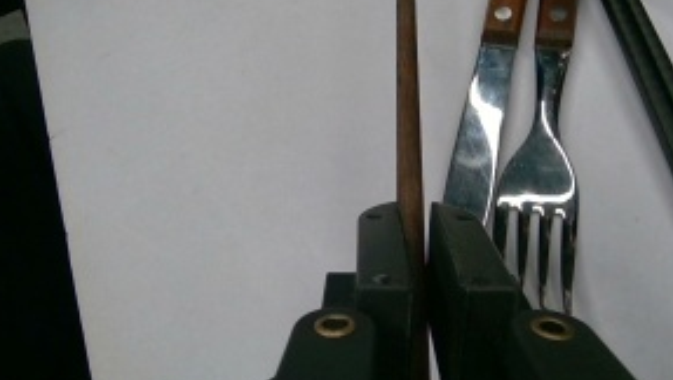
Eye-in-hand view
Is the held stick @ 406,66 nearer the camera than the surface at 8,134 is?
Yes.
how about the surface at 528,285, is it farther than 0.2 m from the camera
No.
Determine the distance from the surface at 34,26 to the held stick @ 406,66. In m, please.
0.220 m or so.
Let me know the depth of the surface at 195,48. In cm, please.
The surface at 195,48 sits about 22.7 cm away.
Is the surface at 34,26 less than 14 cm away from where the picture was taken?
No.
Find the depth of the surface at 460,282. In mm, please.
Close to 73 mm.
